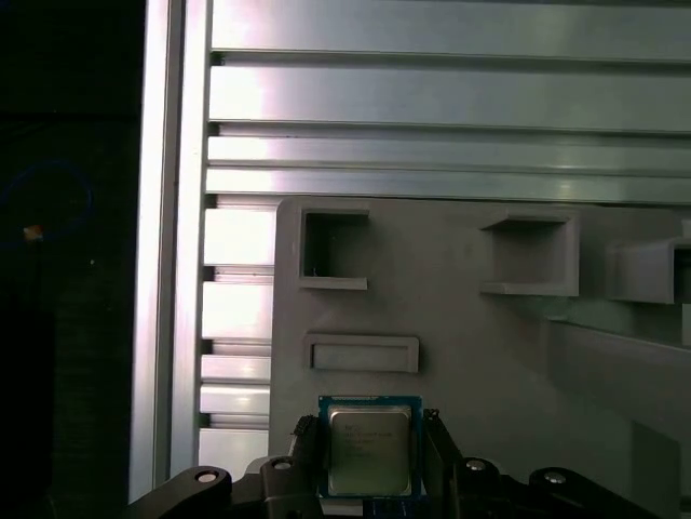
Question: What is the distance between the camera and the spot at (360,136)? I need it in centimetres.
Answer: Looks like 23.7 centimetres.

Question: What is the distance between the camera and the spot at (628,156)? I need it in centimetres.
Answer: Looks like 23.5 centimetres.

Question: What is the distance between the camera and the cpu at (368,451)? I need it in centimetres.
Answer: Looks like 15.0 centimetres.

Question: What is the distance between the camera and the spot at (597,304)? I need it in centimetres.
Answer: Looks like 22.6 centimetres.

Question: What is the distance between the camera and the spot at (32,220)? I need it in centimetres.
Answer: Looks like 109.4 centimetres.

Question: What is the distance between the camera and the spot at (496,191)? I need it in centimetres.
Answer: Looks like 23.4 centimetres.

